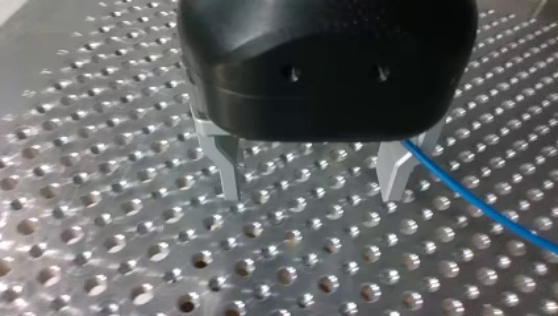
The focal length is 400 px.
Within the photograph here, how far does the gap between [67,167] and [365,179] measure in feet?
0.521

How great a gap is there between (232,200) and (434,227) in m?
0.109

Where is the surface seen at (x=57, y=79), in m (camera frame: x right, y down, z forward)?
(-0.136, -0.055, 0.241)

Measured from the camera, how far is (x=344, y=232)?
206 mm

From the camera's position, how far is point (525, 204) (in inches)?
9.14

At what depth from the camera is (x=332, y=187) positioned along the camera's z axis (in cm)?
22.2

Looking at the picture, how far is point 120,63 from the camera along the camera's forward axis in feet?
0.844

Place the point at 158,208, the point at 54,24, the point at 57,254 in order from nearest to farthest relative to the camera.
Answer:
the point at 57,254
the point at 158,208
the point at 54,24

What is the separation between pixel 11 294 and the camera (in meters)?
0.165

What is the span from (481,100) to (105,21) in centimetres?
27.3

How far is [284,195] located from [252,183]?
1.9 centimetres

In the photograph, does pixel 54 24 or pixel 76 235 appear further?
pixel 54 24

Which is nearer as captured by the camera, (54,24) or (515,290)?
(515,290)

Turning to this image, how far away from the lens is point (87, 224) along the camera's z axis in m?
0.189

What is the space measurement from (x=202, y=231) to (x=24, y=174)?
0.094 metres

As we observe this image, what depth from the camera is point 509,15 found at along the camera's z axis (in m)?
0.370

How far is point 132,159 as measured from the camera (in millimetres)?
214

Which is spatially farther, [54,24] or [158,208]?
[54,24]

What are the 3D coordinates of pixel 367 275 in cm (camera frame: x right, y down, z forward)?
(4.1, 5.1, 19.3)

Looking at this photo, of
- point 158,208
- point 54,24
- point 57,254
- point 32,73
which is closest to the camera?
point 57,254

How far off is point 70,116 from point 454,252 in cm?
22.2

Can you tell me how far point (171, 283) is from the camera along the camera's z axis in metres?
0.178

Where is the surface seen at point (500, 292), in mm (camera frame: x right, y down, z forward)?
(107, 61, 198)
